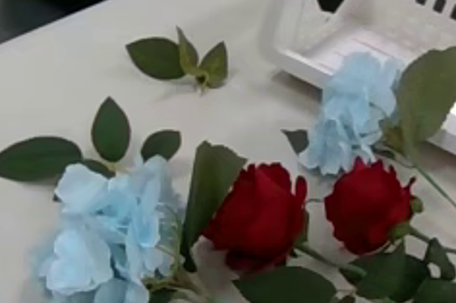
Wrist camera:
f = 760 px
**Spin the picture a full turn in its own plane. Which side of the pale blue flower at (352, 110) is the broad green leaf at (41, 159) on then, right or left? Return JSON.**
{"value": "left"}

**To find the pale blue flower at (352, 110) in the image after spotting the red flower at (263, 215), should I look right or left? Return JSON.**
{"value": "right"}

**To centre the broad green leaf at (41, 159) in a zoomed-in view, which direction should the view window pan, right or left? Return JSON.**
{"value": "left"}

